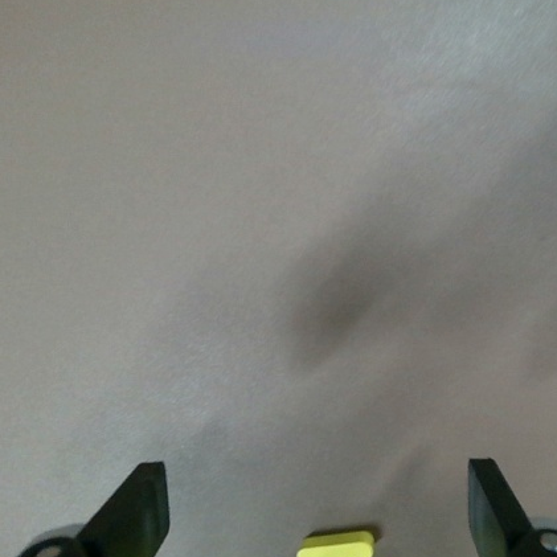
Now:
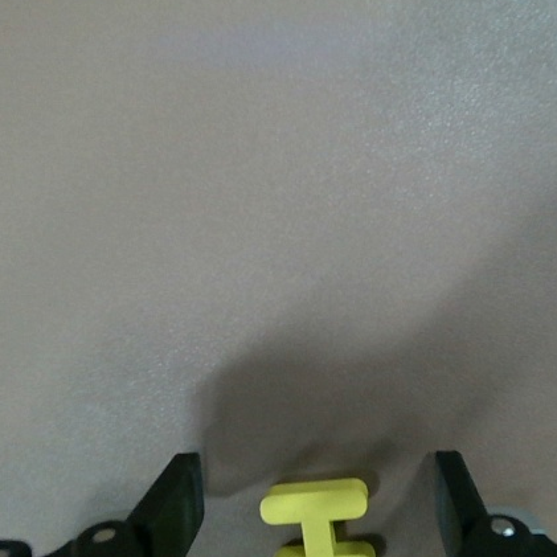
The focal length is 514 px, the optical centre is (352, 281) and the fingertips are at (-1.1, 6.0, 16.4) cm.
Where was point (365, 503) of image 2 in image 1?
[372, 550]
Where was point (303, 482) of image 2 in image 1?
[328, 534]
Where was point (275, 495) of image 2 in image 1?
[308, 546]
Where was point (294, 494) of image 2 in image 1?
[320, 546]
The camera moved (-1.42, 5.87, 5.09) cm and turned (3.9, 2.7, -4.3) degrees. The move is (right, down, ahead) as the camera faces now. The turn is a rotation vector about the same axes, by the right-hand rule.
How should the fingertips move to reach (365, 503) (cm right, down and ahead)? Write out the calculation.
Match in image 1: (372, 550)
Lens distortion: small
Without the rotation = (372, 550) rotated by (-3.9, -2.7, 4.3) degrees = (326, 596)
Parallax in y = 596 - 503 = 93 px
Pixels from centre = 596 - 281 = 315 px
Depth = (focal length × move down - pixels from centre × move ahead) / parallax = (514 × 5.87 - 315 × 5.09) / 93 = (3017.18 - 1603.35) / 93 = 1413.83 / 93 = 15.2 cm
Right of the camera = (x - centre x) × depth / focal length = (365 - 352) × 15.2 / 514 = 0.4 cm
Down from the camera = (y - centre y) × depth / focal length = (503 - 281) × 15.2 / 514 = 6.6 cm
Offset = (right, down, depth) - fingertips = (0.4, 6.6, 15.2) - (-1.1, 6.0, 16.4) = (1.5, 0.6, -1.2) cm
Between the fingers? yes
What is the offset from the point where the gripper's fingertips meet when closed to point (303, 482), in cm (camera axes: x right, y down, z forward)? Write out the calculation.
Match in image 1: (328, 534)
Lens distortion: small
Without the rotation = (328, 534) rotated by (-3.9, -2.7, 4.3) degrees = (281, 577)
Parallax in y = 577 - 482 = 95 px
Pixels from centre = 577 - 281 = 296 px
Depth = (focal length × move down - pixels from centre × move ahead) / parallax = (514 × 5.87 - 296 × 5.09) / 95 = (3017.18 - 1506.64) / 95 = 1510.54 / 95 = 15.9 cm
Right of the camera = (x - centre x) × depth / focal length = (303 - 352) × 15.9 / 514 = -1.5 cm
Down from the camera = (y - centre y) × depth / focal length = (482 - 281) × 15.9 / 514 = 6.2 cm
Offset = (right, down, depth) - fingertips = (-1.5, 6.2, 15.9) - (-1.1, 6.0, 16.4) = (-0.4, 0.2, -0.5) cm
Between the fingers? yes
